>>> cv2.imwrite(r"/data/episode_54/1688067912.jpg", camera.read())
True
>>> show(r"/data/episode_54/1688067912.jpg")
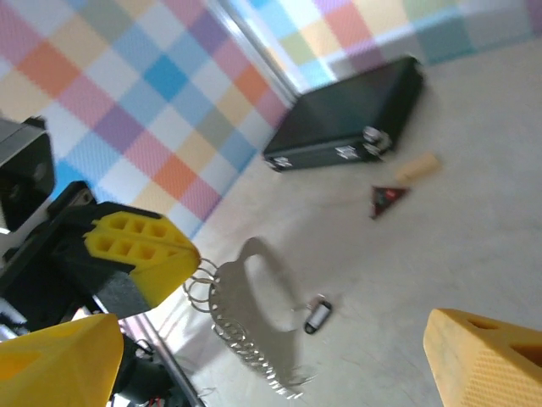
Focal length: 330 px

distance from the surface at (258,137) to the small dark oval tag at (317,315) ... 66.2 centimetres
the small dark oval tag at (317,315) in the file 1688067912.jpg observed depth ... 43.4 centimetres
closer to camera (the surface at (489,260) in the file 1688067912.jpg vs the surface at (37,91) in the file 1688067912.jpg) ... The surface at (489,260) in the file 1688067912.jpg
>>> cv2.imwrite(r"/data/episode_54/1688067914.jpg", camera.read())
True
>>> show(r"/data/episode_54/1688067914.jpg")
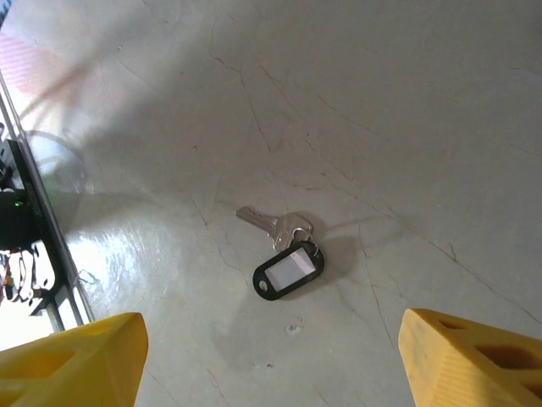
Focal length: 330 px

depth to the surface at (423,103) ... 15.9 centimetres
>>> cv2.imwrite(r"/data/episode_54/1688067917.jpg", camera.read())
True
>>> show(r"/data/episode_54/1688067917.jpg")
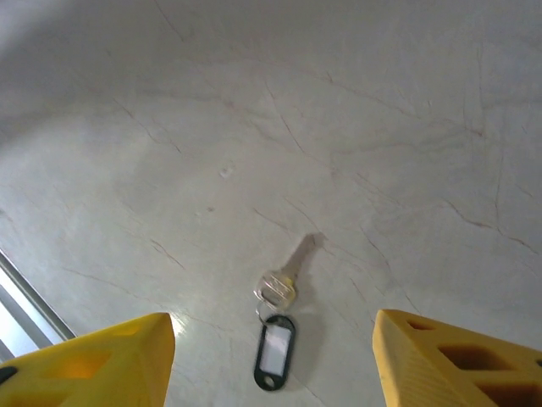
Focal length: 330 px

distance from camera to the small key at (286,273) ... 21.4 centimetres
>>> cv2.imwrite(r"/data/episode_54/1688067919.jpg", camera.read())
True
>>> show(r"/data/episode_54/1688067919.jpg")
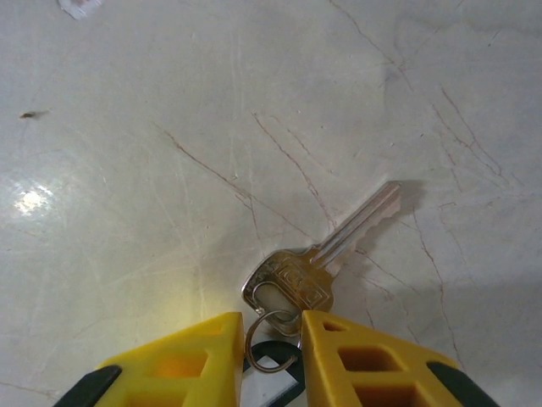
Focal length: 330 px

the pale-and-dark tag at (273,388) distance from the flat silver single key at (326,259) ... 4.5 centimetres
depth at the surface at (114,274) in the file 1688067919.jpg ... 8.8 centimetres
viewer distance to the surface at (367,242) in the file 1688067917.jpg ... 20.6 centimetres
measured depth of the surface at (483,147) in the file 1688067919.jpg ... 9.1 centimetres
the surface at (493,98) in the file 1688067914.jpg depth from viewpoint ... 14.4 centimetres
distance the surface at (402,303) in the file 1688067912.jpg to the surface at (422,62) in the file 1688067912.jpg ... 53.3 centimetres
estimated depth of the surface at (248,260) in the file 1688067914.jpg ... 20.6 centimetres
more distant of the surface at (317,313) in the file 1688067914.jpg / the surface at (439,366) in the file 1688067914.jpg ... The surface at (317,313) in the file 1688067914.jpg
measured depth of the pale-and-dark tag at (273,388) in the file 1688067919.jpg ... 10.3 centimetres
